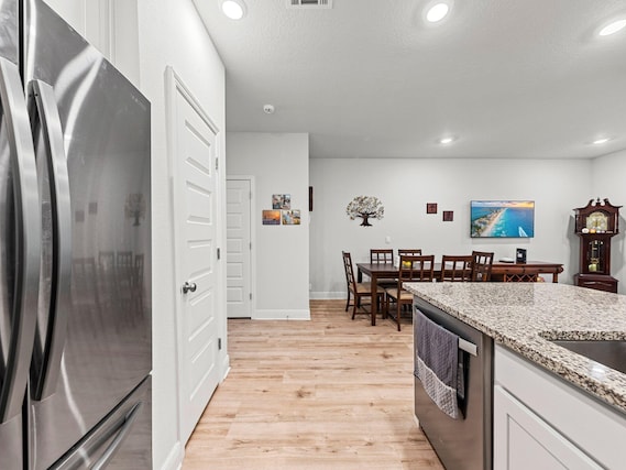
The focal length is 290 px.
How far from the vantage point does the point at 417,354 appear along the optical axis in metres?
1.66

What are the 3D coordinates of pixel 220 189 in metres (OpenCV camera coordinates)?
(-0.74, -0.36, 2.33)

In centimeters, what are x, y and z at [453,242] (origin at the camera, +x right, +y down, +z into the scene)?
(270, 15, 556)

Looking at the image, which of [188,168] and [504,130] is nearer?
[188,168]

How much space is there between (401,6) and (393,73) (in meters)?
0.78

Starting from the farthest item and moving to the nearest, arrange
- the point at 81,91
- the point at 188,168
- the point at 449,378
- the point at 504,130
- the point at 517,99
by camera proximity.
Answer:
the point at 504,130 → the point at 517,99 → the point at 188,168 → the point at 449,378 → the point at 81,91

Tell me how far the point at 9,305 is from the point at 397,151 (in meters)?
5.26

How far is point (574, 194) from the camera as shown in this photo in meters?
5.55

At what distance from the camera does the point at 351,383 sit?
7.78 feet

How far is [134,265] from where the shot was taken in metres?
0.91

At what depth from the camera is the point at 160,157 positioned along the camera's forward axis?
1.41 metres

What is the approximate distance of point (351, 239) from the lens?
552cm

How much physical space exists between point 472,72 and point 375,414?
2.89 metres

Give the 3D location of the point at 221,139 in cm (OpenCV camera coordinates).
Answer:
(-75, -79, 240)

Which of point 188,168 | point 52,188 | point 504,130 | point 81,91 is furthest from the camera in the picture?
point 504,130

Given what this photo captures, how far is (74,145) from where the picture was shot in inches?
25.3

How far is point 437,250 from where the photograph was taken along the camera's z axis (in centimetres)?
555

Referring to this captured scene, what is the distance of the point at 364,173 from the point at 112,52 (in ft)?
15.5

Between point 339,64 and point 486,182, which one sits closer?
point 339,64

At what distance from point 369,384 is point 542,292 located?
142 centimetres

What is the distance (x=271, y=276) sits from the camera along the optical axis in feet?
13.6

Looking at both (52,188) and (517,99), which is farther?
(517,99)

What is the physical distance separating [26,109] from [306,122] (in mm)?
3458
